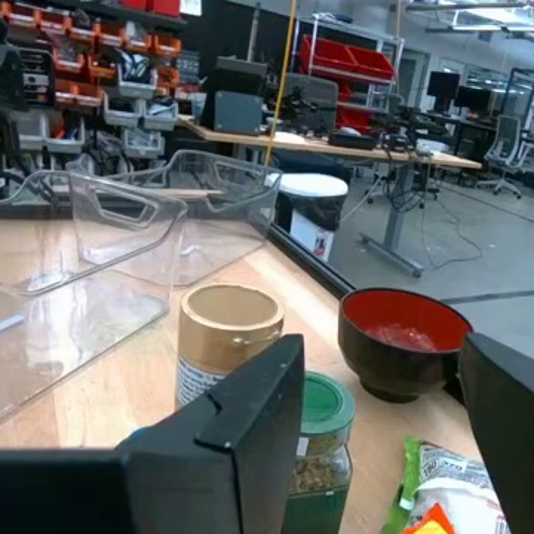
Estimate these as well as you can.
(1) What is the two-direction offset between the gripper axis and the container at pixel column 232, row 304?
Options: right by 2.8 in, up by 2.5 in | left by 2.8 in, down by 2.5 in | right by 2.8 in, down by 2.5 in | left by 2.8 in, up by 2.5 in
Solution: left by 2.8 in, down by 2.5 in
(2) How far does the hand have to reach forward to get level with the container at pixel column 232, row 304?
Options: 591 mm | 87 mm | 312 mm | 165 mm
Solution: 165 mm
